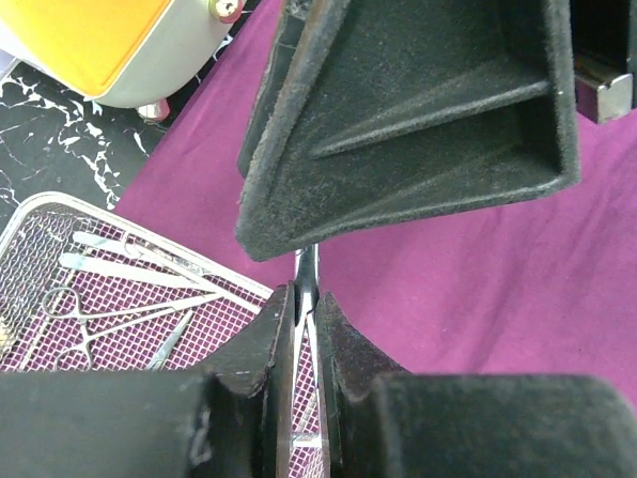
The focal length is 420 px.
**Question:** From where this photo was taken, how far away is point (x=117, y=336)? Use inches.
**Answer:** It's 12.4 inches away.

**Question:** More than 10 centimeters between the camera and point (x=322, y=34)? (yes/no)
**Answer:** No.

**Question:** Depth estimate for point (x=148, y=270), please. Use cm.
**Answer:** Roughly 31.9 centimeters from the viewpoint.

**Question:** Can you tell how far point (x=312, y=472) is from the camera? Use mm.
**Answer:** 302 millimeters or so.

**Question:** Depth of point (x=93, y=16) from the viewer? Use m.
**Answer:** Depth: 0.205 meters.

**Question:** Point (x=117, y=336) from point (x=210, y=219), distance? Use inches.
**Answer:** About 4.5 inches apart.

